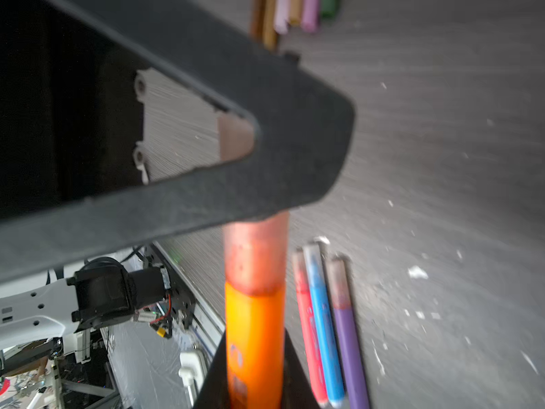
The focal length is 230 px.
What's the length of the vector from pixel (14, 87) to pixel (408, 135)? I need it in centimeters.
Answer: 19.9
What's the distance to pixel (327, 287) from the camera position? I need it in centimeters.
Answer: 21.8
How far away does pixel (62, 300) sit from the point where this was shot? I need it in centimeters.
Answer: 28.6
Hey, which is nearer the camera, pixel (144, 289) or pixel (443, 383)?
Answer: pixel (443, 383)
the depth at pixel (408, 135)? I need it in centimeters.
Answer: 17.3
